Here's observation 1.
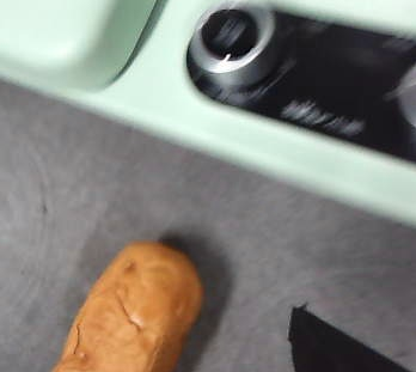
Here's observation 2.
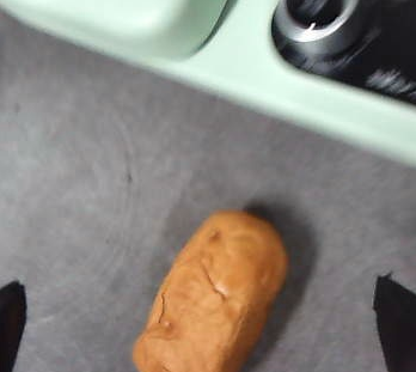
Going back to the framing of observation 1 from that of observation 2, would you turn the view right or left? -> right
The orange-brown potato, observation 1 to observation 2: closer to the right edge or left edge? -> right edge
